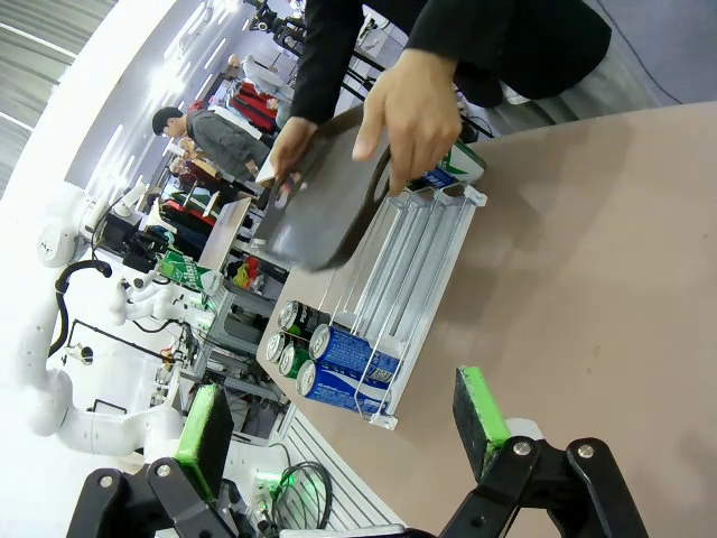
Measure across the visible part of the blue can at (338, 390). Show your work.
Real size: about 4.5 cm
Edges: (333, 405), (345, 375)
Size in pixels = sqrt((345 - 333)^2 + (405 - 375)^2) = 32 px
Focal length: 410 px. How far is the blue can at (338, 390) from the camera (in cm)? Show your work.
Depth = focal length * real size / size in pixels = 410 * 4.5 / 32 = 57.7 cm
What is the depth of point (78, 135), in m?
3.20
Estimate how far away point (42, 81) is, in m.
2.83
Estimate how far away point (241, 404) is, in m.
3.32
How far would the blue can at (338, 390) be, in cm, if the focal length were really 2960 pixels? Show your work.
Depth = focal length * real size / size in pixels = 2960 * 4.5 / 32 = 416.2 cm
